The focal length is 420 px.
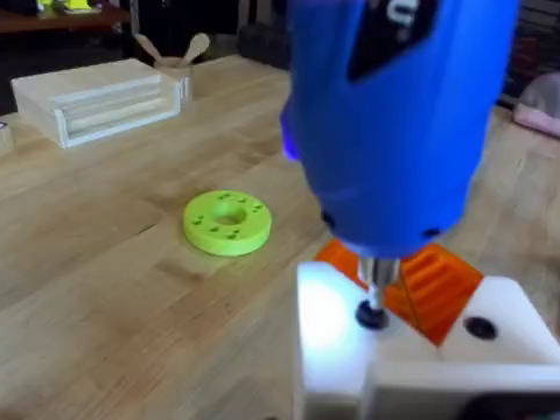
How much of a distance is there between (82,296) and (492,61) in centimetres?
35.6

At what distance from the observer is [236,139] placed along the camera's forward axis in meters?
0.614

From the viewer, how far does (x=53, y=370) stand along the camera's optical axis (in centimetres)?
29.7

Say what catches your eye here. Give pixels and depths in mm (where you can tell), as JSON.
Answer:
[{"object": "pale holder", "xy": [331, 338]}, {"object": "dark screw", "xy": [373, 314]}, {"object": "wooden box", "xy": [97, 104], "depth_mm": 570}, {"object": "lime-green disc", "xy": [226, 222], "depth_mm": 449}]

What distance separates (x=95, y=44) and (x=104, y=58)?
32.8 cm

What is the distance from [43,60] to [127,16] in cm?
155.9

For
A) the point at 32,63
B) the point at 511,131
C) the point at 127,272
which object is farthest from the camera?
the point at 32,63

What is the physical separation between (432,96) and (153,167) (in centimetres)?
48.5

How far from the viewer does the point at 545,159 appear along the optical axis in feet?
2.300

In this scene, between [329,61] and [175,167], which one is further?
[175,167]

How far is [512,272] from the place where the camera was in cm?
45.5

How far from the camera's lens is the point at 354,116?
8.4cm

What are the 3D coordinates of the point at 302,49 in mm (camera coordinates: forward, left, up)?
(86, -5, 32)

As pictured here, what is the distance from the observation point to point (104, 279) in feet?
1.216

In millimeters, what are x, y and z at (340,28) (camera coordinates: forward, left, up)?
(79, -11, 33)

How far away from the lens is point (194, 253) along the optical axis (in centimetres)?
41.1

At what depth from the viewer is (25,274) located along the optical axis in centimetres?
36.4
